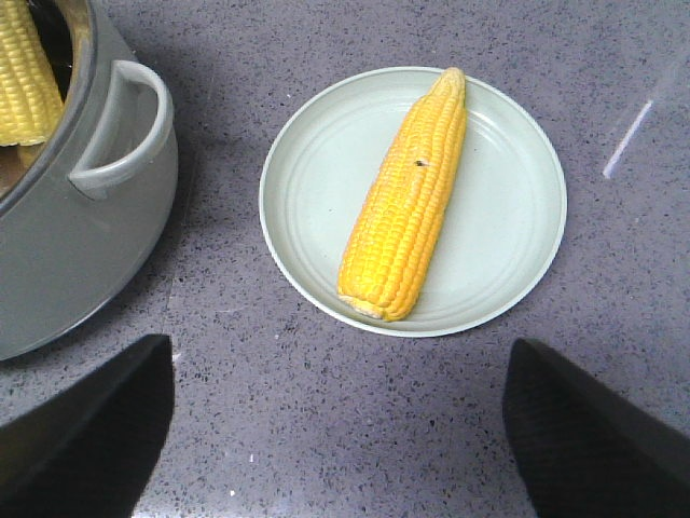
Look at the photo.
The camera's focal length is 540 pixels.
I'm wondering whether the corn seen at <394, 236> is less wide than 2.6 cm.
[a] No [b] Yes
-> a
Please tell me the depth of the plate as seen from the camera.
[a] 35.1 cm [b] 17.9 cm
-> a
Let me know the depth of the corn seen at <394, 236>.
[a] 31.3 cm [b] 63.4 cm [c] 128.7 cm
-> a
